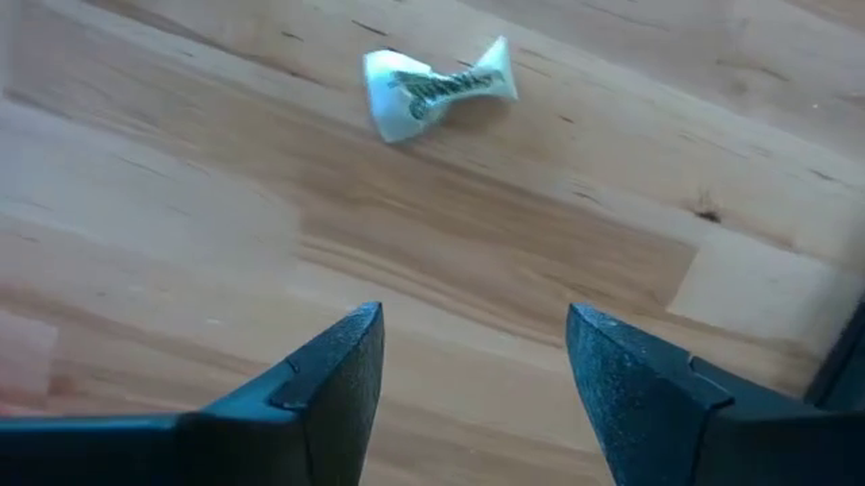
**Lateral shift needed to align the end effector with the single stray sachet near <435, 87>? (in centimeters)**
Left 1.2 centimeters

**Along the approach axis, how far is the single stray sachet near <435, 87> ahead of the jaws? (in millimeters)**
79 millimeters

